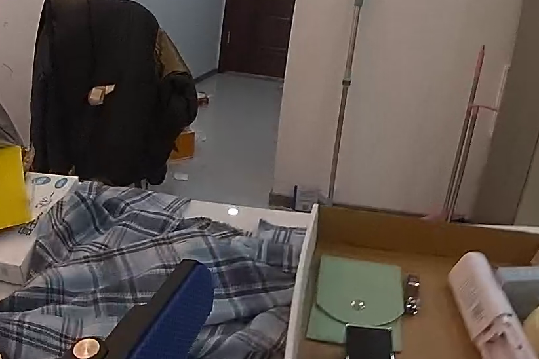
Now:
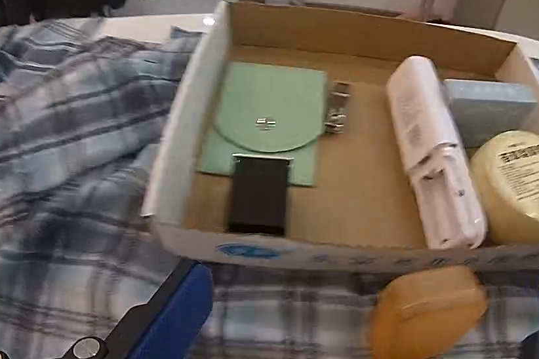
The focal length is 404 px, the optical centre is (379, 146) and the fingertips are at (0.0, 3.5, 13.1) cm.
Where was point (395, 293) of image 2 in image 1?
out of view
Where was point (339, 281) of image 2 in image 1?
out of view
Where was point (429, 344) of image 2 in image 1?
out of view
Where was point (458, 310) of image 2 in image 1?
out of view
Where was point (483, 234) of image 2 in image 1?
out of view
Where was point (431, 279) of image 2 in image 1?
out of view
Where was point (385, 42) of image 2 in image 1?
[441, 242]
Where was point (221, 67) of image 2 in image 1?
[315, 258]
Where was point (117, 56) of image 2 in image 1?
[219, 236]
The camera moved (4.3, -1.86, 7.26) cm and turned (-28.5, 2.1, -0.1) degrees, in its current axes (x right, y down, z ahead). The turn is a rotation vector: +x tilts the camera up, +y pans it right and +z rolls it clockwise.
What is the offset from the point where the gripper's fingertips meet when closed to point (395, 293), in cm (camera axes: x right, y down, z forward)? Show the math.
Match in image 1: out of view, so can't triangulate
Depth ≈ 14.6 cm
Right of the camera ≈ 0.6 cm
Down from the camera ≈ 5.6 cm
From the fingertips = (right, down, depth) - fingertips = (0.6, 5.6, 14.6) - (0.0, 3.5, 13.1) = (0.6, 2.1, 1.5) cm
Between the fingers? no
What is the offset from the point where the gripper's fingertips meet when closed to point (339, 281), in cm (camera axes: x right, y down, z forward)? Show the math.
Match in image 1: out of view, so can't triangulate
Depth ≈ 18.7 cm
Right of the camera ≈ -2.0 cm
Down from the camera ≈ 6.5 cm
From the fingertips = (right, down, depth) - fingertips = (-2.0, 6.5, 18.7) - (0.0, 3.5, 13.1) = (-2.0, 3.0, 5.6) cm
Between the fingers? no
